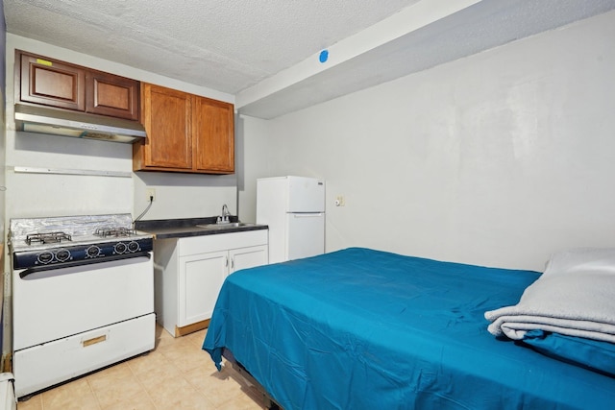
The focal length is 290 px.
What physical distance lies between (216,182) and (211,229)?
3.25 feet

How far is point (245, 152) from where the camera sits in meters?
3.95

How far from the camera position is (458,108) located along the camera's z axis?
7.75 feet

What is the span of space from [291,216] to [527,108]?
219cm

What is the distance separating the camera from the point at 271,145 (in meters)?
4.18

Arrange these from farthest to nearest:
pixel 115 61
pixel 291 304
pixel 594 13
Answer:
1. pixel 115 61
2. pixel 594 13
3. pixel 291 304

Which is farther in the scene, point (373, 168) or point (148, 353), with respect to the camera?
point (373, 168)

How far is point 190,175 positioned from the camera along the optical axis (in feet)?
10.9

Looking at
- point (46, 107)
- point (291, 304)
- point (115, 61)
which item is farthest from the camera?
point (115, 61)

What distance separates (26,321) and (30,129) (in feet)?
4.74

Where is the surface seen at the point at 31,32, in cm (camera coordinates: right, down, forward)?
(-214, -134, 224)

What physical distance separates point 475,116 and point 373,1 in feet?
3.81

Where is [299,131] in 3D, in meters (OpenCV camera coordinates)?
(-0.11, -0.96, 3.75)

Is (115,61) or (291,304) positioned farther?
(115,61)

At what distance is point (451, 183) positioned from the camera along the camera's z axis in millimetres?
2412

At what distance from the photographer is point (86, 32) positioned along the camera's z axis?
2234 millimetres

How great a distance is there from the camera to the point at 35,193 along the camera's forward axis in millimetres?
2342

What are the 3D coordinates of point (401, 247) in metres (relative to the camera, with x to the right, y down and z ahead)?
(0.89, 0.40, 2.75)

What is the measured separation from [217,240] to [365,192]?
5.17 feet

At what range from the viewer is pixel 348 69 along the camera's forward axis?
2543 mm

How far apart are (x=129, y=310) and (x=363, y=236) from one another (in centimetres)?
220

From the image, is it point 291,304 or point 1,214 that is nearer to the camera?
point 291,304

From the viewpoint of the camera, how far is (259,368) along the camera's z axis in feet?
5.18
